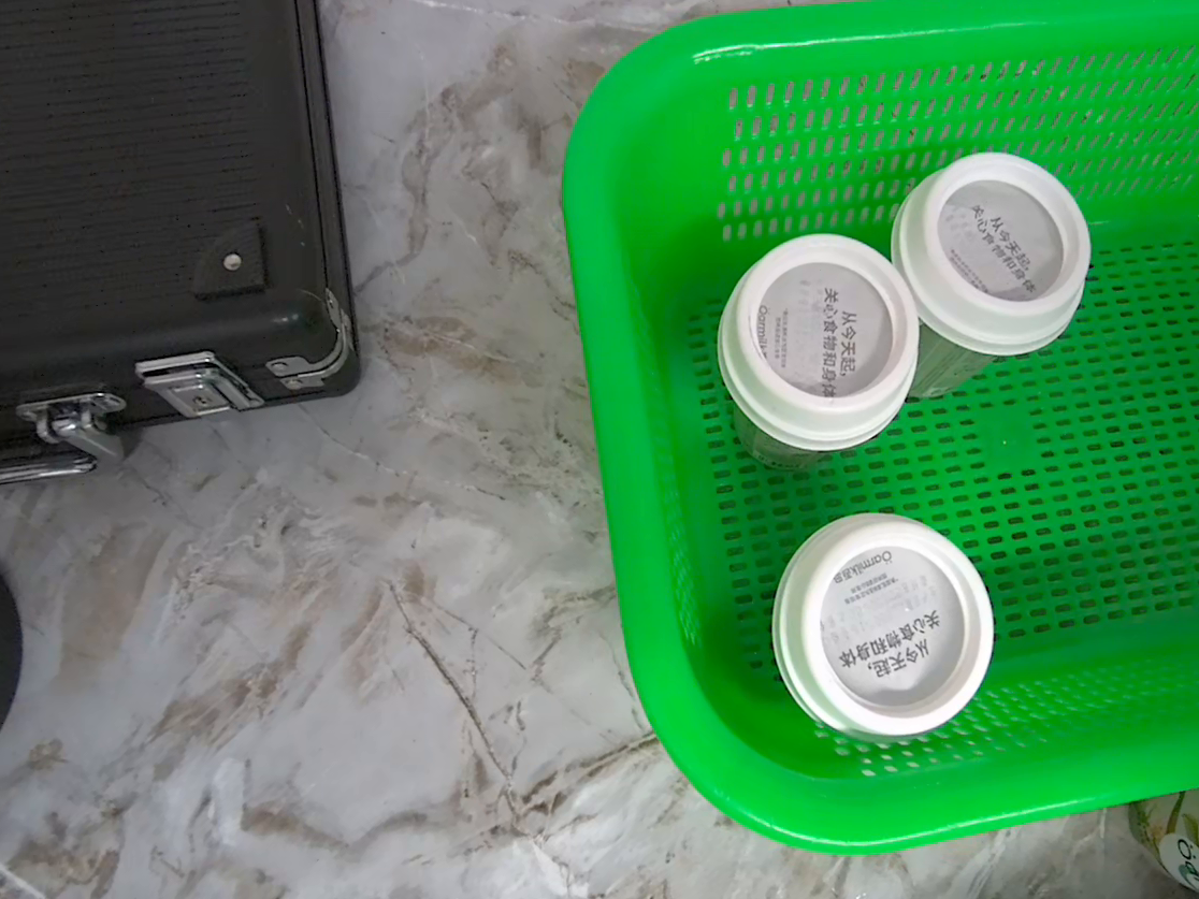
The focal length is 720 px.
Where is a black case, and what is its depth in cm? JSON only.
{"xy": [8, 196], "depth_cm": 25.9}
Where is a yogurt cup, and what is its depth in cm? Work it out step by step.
Pixel: (882, 615)
Opposite edges: (774, 627), (992, 627)
Span in the image = 992 - 774 = 218 px
True span ≈ 7.2 cm
Distance = focal length · true span / span in the image = 720 · 7.2 / 218 = 23.8 cm
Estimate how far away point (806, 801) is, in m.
0.201
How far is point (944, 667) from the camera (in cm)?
23.4
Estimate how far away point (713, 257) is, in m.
0.317
